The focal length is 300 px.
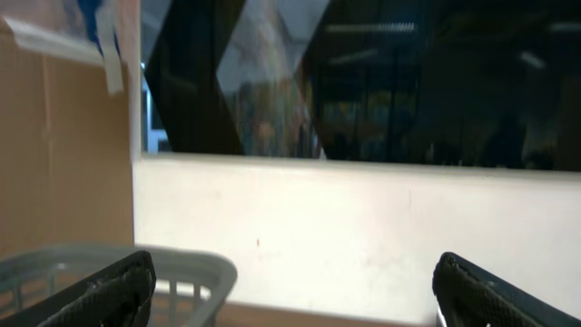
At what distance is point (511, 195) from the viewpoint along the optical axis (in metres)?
0.65

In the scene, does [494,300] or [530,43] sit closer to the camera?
[494,300]

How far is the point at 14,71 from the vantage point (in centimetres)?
48.9

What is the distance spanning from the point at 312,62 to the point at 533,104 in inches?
19.55

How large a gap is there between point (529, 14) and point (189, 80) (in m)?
0.78

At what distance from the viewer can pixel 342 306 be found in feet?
2.38

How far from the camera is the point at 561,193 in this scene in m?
0.64

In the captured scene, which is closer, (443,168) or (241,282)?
(443,168)

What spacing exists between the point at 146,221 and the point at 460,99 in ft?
2.70

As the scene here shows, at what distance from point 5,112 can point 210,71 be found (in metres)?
0.40

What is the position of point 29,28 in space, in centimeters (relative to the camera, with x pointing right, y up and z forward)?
(-45.4, 23.4, 50.4)

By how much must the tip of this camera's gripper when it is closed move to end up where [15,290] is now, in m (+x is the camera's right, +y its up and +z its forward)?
(-0.328, -0.116, 0.252)

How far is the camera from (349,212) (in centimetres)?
69.9

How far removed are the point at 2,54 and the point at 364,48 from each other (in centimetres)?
67.1

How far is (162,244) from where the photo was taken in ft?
2.53

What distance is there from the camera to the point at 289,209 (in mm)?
717

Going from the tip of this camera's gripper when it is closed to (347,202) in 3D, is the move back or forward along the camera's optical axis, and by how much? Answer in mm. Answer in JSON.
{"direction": "forward", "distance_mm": 602}

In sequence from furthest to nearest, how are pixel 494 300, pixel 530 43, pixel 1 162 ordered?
pixel 530 43 → pixel 1 162 → pixel 494 300

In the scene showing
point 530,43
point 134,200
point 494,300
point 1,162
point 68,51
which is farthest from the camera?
point 134,200

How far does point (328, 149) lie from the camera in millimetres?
718

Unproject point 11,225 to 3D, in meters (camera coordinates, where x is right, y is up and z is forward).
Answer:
(-0.487, -0.106, 0.505)

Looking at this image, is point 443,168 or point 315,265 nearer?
point 443,168

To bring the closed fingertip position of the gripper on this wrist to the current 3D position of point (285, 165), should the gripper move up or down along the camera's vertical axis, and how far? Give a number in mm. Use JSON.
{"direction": "up", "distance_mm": 30}

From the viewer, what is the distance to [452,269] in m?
0.08

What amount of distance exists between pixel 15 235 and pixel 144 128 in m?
0.36

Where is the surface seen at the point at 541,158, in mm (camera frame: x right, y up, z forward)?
(555, 13, 650)

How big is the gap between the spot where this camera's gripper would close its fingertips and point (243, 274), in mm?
712
